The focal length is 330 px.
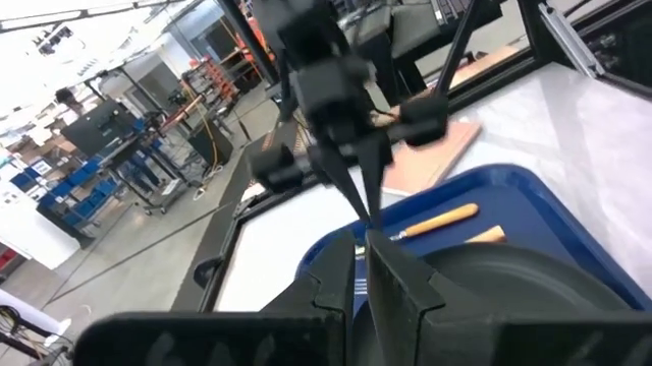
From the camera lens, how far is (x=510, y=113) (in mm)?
569

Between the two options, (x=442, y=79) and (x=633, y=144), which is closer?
(x=633, y=144)

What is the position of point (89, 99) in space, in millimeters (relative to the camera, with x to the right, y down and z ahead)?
(-3589, -1312, 4887)

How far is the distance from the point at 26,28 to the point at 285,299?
4875mm

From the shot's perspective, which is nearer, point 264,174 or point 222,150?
point 264,174

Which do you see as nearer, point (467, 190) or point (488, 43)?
point (467, 190)

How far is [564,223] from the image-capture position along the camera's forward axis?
339mm

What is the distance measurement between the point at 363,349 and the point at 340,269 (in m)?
0.351

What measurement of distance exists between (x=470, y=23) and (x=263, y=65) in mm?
762

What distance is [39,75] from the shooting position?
181.01 inches

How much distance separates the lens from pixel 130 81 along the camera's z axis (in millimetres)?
5020

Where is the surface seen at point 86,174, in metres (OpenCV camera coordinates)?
(-3.838, -0.194, 5.164)

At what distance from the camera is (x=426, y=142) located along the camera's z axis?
1.044 ft

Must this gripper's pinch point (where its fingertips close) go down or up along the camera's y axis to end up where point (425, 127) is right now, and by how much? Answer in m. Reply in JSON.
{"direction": "up", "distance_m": 0.073}

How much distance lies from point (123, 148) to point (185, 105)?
123.2cm

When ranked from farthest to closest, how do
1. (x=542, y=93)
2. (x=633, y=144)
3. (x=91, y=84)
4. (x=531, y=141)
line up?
(x=91, y=84) → (x=542, y=93) → (x=531, y=141) → (x=633, y=144)

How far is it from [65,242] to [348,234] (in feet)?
21.876

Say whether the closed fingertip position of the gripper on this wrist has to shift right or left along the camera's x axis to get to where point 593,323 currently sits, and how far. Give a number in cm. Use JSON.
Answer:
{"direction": "right", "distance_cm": 1.8}

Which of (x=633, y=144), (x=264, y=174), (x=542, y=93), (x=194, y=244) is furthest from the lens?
(x=194, y=244)

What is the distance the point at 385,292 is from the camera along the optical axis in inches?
3.07

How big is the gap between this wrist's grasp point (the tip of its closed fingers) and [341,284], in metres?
0.043

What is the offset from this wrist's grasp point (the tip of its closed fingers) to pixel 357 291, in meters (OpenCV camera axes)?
(0.028, 0.124, 0.341)

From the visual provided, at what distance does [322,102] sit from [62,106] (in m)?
6.108

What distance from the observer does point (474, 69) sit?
738 mm

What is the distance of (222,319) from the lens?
0.034 metres

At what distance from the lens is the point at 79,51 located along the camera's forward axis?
15.391 feet

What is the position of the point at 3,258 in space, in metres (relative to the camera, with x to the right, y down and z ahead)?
(-5.317, 1.182, 5.348)
